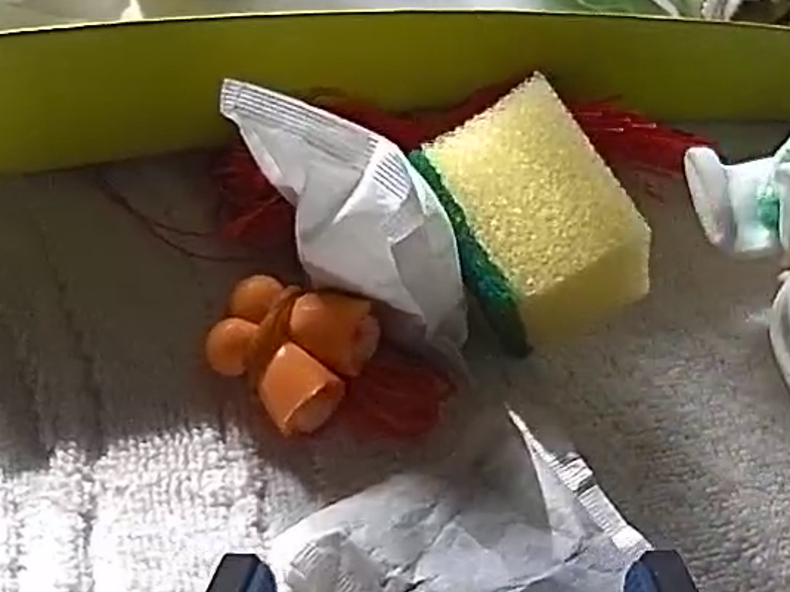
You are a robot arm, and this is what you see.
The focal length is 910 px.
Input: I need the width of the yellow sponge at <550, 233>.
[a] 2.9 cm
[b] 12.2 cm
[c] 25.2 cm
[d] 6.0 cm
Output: a
